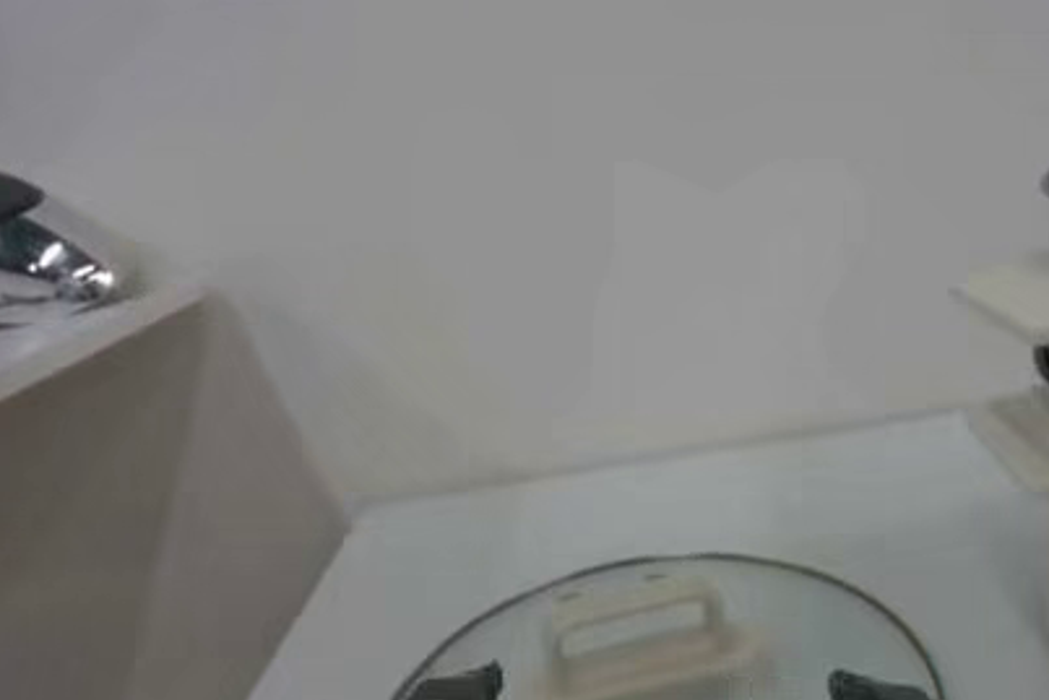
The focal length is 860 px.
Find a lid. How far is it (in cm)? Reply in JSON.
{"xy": [667, 654], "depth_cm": 40.8}
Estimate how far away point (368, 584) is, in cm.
58.5
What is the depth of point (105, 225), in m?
0.615
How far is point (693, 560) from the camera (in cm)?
54.1
